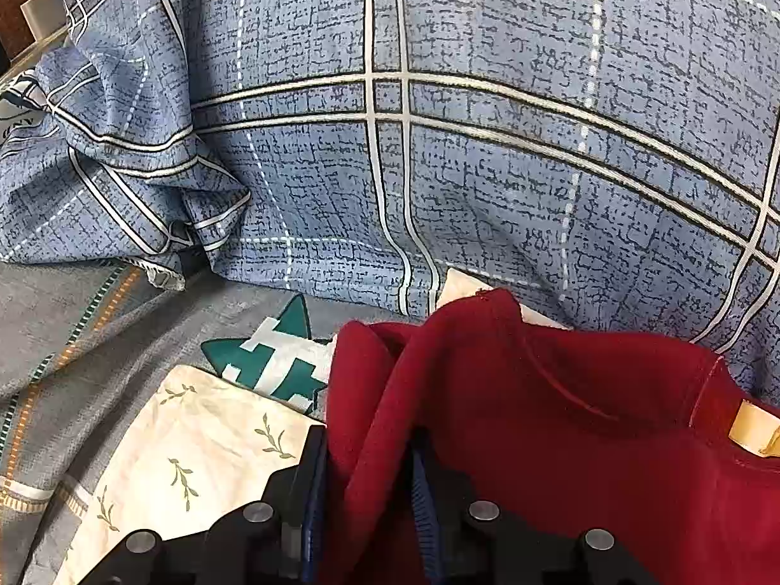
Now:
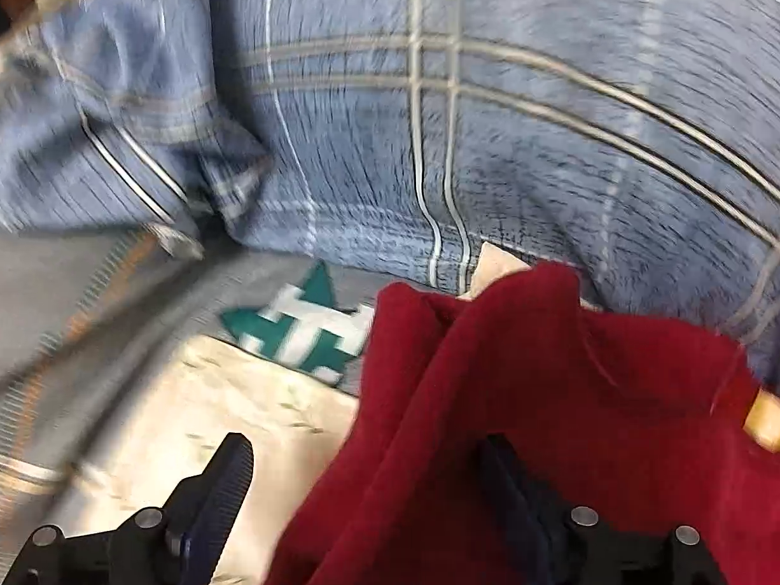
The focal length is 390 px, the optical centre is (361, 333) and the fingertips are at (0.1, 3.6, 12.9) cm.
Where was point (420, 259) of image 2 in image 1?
[391, 288]
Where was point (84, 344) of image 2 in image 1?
[73, 371]
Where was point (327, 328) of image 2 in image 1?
[302, 358]
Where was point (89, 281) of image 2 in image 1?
[77, 311]
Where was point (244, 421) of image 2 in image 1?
[219, 445]
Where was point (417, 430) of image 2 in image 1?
[378, 453]
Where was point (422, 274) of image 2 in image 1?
[393, 303]
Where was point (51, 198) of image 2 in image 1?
[44, 231]
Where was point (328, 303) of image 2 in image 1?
[304, 333]
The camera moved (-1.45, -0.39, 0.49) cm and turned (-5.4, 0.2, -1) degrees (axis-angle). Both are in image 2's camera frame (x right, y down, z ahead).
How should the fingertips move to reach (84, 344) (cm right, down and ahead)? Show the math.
Same point in image 1: (73, 371)
Lens distortion: too large to triangulate
Depth by eye ≈ 17.2 cm
Right of the camera ≈ -15.0 cm
Down from the camera ≈ 0.6 cm
From the fingertips = (right, down, depth) - fingertips = (-15.0, 0.6, 17.2) - (0.1, 3.6, 12.9) = (-15.1, -3.0, 4.3) cm
Would the fingertips close on that exact spot? no
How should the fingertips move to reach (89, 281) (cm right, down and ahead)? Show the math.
Same point in image 1: (77, 311)
Lens distortion: too large to triangulate
Depth by eye ≈ 17.3 cm
Right of the camera ≈ -14.8 cm
Down from the camera ≈ -2.9 cm
From the fingertips = (right, down, depth) - fingertips = (-14.8, -2.9, 17.3) - (0.1, 3.6, 12.9) = (-14.9, -6.5, 4.4) cm
Would the fingertips close on that exact spot? no
